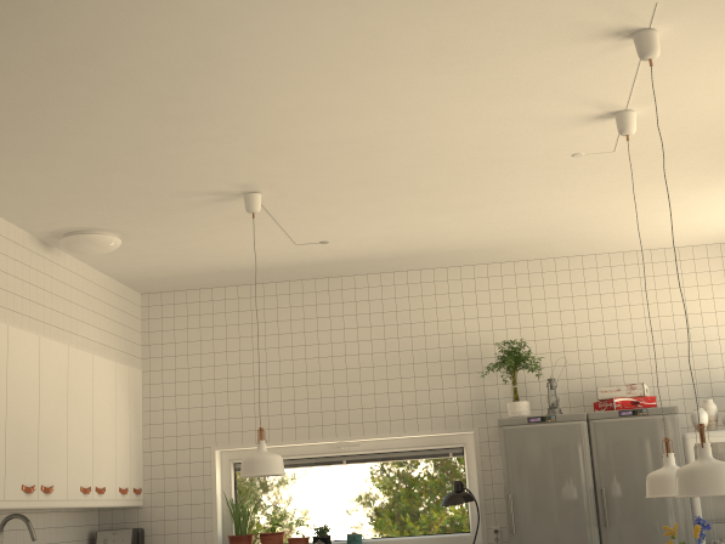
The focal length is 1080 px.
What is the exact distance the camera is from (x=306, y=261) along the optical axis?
7302 millimetres

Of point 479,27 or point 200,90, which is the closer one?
point 479,27

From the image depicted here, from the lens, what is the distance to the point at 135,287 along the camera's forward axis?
7.77 metres

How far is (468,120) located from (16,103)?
1907 millimetres

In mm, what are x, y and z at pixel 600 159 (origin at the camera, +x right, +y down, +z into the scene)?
(1211, -572, 5443)

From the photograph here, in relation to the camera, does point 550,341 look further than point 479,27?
Yes

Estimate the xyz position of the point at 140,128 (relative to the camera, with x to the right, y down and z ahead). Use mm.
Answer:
(-954, -619, 4628)

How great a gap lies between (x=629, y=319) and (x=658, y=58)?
355cm

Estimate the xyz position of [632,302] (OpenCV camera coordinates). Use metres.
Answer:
(1.89, 0.22, 7.51)

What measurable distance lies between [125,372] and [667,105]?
14.3 feet

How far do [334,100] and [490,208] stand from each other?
2.02 m

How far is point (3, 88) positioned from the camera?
4.12 metres

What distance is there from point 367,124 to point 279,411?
3430 millimetres

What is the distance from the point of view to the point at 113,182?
5.35 meters

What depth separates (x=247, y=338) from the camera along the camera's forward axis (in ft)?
25.7

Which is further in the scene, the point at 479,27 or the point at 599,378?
the point at 599,378

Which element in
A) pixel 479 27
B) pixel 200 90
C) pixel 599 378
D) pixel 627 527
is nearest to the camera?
pixel 479 27

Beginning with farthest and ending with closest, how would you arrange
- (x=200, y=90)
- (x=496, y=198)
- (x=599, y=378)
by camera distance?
(x=599, y=378), (x=496, y=198), (x=200, y=90)

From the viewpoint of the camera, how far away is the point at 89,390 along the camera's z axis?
6.86 metres

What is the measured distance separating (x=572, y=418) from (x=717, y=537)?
1.13 meters

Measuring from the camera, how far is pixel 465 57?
13.4 feet

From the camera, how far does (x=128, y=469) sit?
24.4 ft

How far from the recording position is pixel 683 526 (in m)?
6.67
